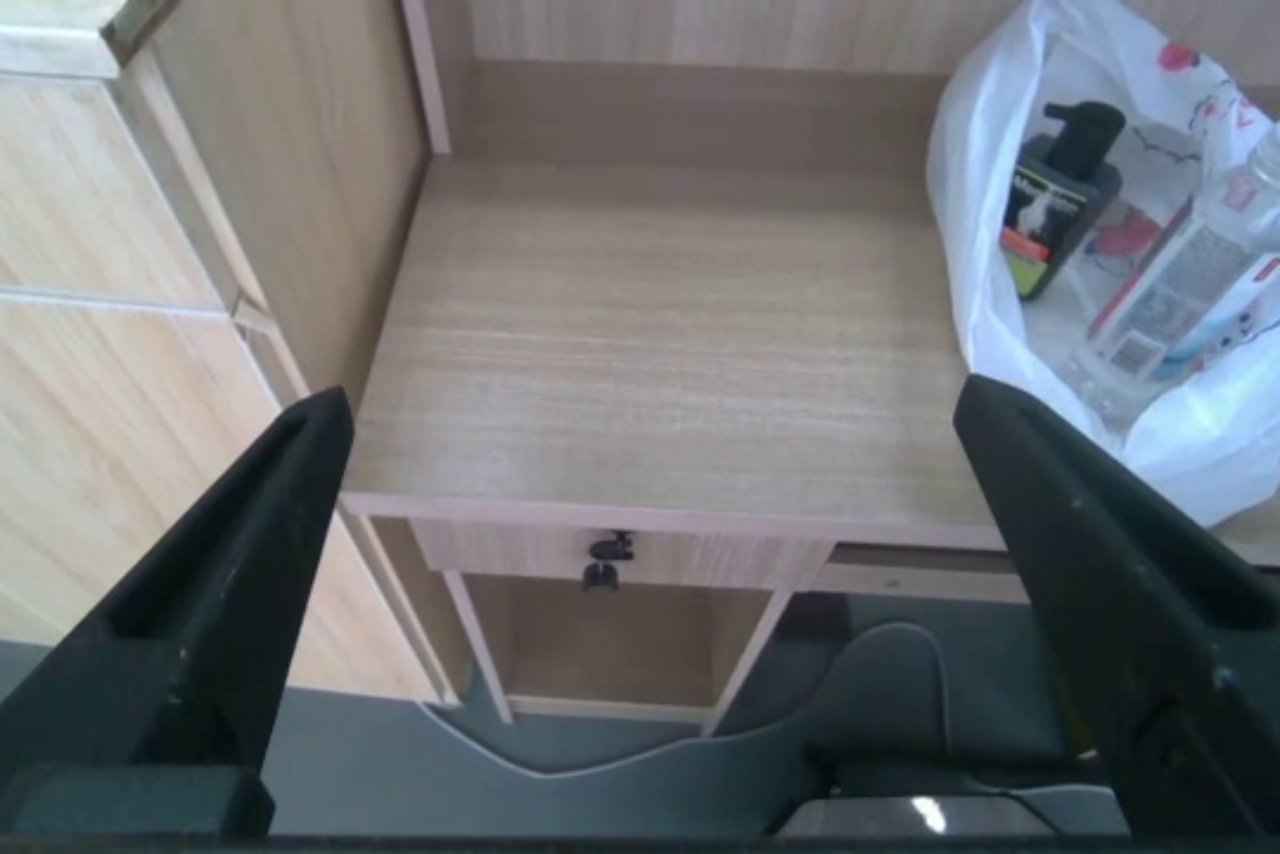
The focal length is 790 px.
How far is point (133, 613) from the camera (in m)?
0.086
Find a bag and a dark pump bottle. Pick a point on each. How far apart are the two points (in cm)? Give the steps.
Bag: pixel (1070, 51), depth ≈ 54.1 cm
Dark pump bottle: pixel (1065, 181), depth ≈ 49.7 cm
Offset in the image plane ≈ 11.1 cm
Depth offset = 54.1 − 49.7 = 4.4 cm
Distance = √(offset in the image plane² + depth offset²) = √(11.1² + 4.4²) = 11.9 cm
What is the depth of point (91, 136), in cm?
32.7
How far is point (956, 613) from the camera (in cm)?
118.1
